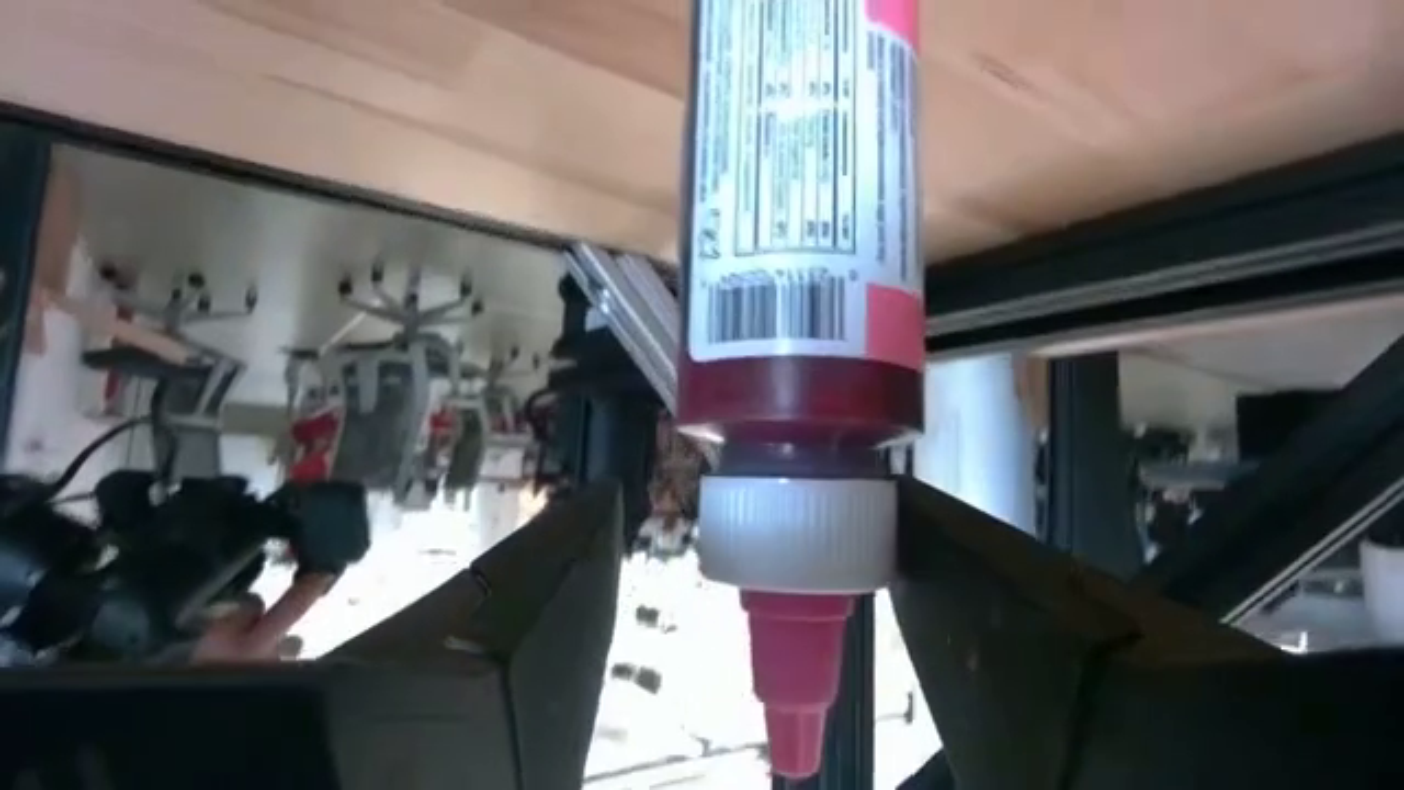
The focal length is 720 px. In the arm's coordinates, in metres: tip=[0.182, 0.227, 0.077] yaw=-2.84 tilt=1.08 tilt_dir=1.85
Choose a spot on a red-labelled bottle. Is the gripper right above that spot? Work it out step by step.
Red-labelled bottle: pixel (795, 264)
Spot straight below the gripper: (783, 3)
Error right in the picture ≈ 0.000 m
Error up in the picture ≈ 0.026 m (measured parallel to the ground, though from here the point appears below the landing spot)
Picture right, in the arm's axes = (cos(yaw), sin(yaw)) = (cos(-2.84), sin(-2.84)) = (-0.955, -0.297)
Picture up, in the arm's axes = (-sin(yaw), cos(yaw)) = (0.297, -0.955)
Move = error right × picture right + error up × picture up = 0.000 × (-0.955, -0.297) + 0.026 × (0.297, -0.955) = (0.008, -0.025) m
Target = tip + move = (0.182, 0.227) + (0.008, -0.025) = (0.190, 0.202) m
Length of the move = √(0.008² + (-0.025)²) = 0.026 m
Lined up (within 0.02 m)? 0.026 ≥ 0.02, so no
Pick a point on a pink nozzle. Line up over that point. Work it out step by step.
Pink nozzle: pixel (790, 659)
Spot straight below the gripper: (783, 3)
Error right in the picture ≈ 0.002 m
Error up in the picture ≈ 0.017 m (measured parallel to the ground, though from here the point appears below the landing spot)
Picture right, in the arm's axes = (cos(yaw), sin(yaw)) = (cos(-2.84), sin(-2.84)) = (-0.955, -0.297)
Picture up, in the arm's axes = (-sin(yaw), cos(yaw)) = (0.297, -0.955)
Move = error right × picture right + error up × picture up = 0.002 × (-0.955, -0.297) + 0.017 × (0.297, -0.955) = (0.003, -0.017) m
Target = tip + move = (0.182, 0.227) + (0.003, -0.017) = (0.185, 0.210) m
Length of the move = √(0.003² + (-0.017)²) = 0.017 m
Lined up before moving (within 0.02 m)? 0.017 < 0.02, so yes
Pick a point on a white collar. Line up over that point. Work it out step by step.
White collar: pixel (795, 525)
Spot straight below the gripper: (783, 3)
Error right in the picture ≈ 0.001 m
Error up in the picture ≈ 0.022 m (measured parallel to the ground, though from here the point appears below the landing spot)
Picture right, in the arm's axes = (cos(yaw), sin(yaw)) = (cos(-2.84), sin(-2.84)) = (-0.955, -0.297)
Picture up, in the arm's axes = (-sin(yaw), cos(yaw)) = (0.297, -0.955)
Move = error right × picture right + error up × picture up = 0.001 × (-0.955, -0.297) + 0.022 × (0.297, -0.955) = (0.006, -0.021) m
Target = tip + move = (0.182, 0.227) + (0.006, -0.021) = (0.188, 0.206) m
Length of the move = √(0.006² + (-0.021)²) = 0.022 m
Lined up before moving (within 0.02 m)? 0.022 ≥ 0.02, so no
